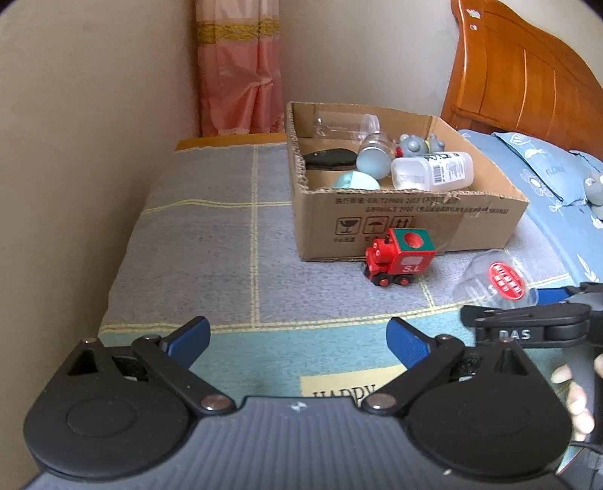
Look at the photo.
- Pixel (x=260, y=26) from pixel (x=196, y=68), distance?
A) 14.6 cm
B) 22.2 cm
- B
- How far do you reckon pixel (x=251, y=267) is from pixel (x=143, y=308)?
A) 10.0 cm
B) 15.9 cm
C) 6.2 cm
D) 25.5 cm
- A
- In this image, which is closer: pixel (x=125, y=111) or pixel (x=143, y=308)?
A) pixel (x=125, y=111)
B) pixel (x=143, y=308)
- B
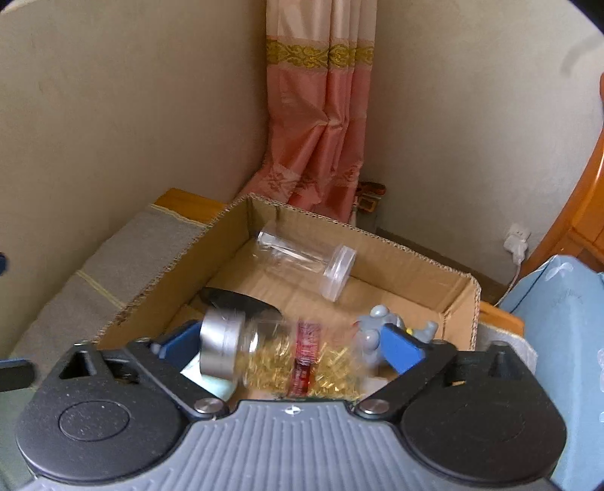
- Pixel (x=230, y=189) from pixel (x=140, y=187), distance?
A) 13.3 cm
B) 6.4 cm
C) 58.7 cm
D) 28.0 cm
- D
- How far do you reckon pixel (x=283, y=71) is from pixel (x=502, y=357)?
A) 59.4 cm
B) 124.3 cm
C) 28.4 cm
- A
- In this image, which is closer: pixel (x=230, y=189) or pixel (x=283, y=71)?
A) pixel (x=283, y=71)
B) pixel (x=230, y=189)
- A
